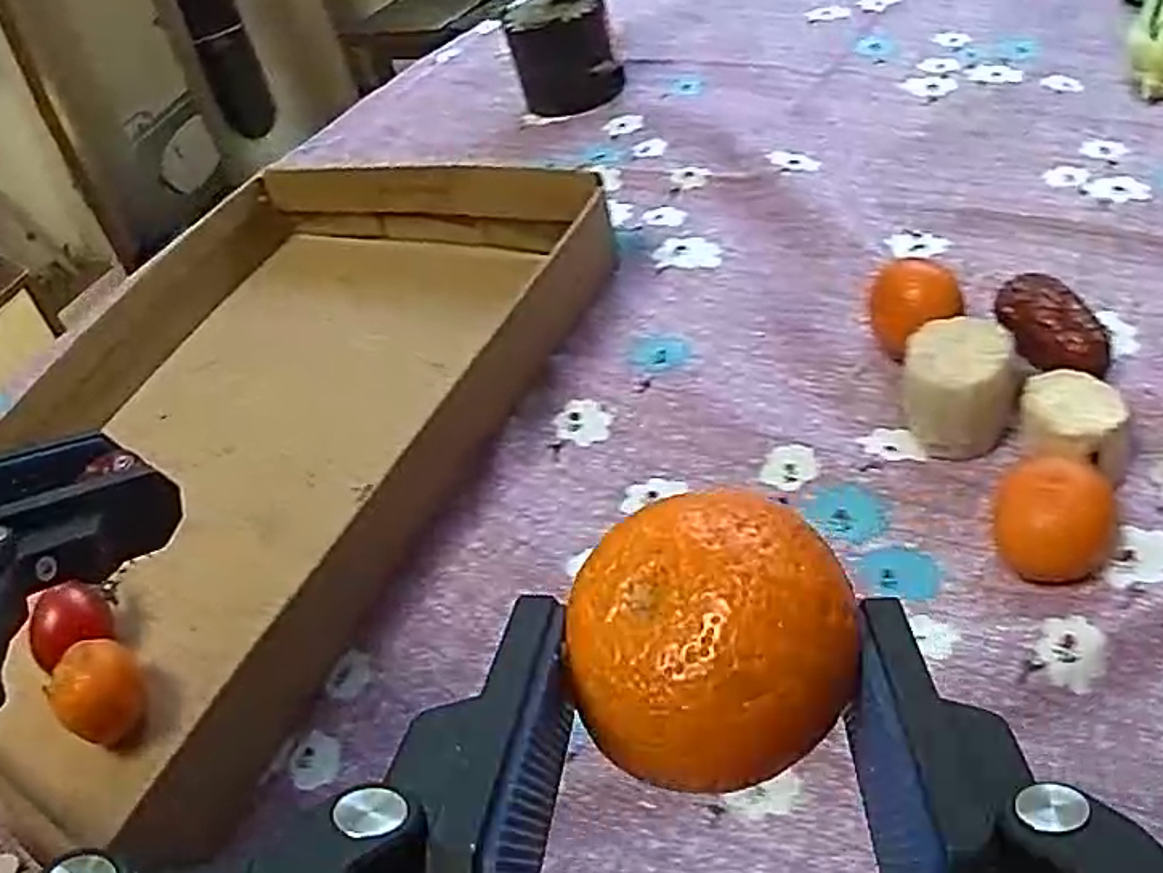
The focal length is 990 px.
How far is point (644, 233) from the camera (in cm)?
40.5
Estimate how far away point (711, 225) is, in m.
0.404
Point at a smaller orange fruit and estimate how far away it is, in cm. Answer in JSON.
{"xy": [1054, 507], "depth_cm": 24.0}
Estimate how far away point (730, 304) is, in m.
0.361
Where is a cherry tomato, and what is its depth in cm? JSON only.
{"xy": [64, 615], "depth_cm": 26.2}
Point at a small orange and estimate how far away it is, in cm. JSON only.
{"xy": [716, 644], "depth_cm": 10.1}
